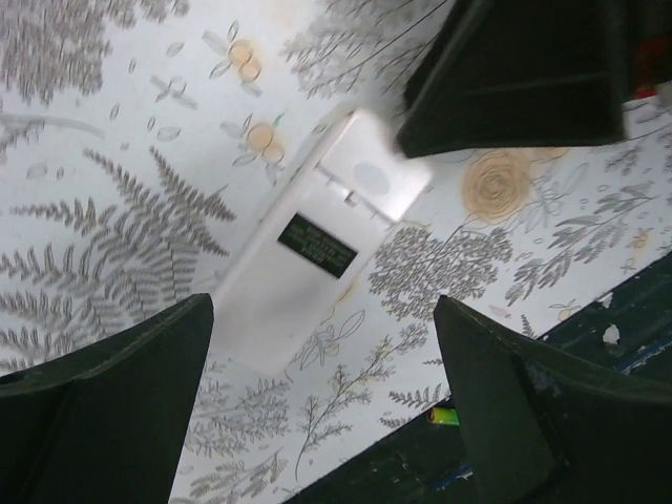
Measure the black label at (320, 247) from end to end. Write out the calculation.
Real span ≈ 3.6 cm
Opposite edges: (286, 226), (348, 265)
Apparent span = √((348 - 286)² + (265 - 226)²) = 73 px
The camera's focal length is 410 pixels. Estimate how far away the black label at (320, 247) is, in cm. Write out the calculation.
Depth = focal length × real span / apparent span = 410 × 3.6 / 73 = 20.2 cm
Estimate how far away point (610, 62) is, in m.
0.11
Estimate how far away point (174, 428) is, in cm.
11.5
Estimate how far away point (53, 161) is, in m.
0.18
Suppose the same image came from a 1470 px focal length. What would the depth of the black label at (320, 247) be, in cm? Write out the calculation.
Depth = focal length × real span / apparent span = 1470 × 3.6 / 73 = 72.5 cm
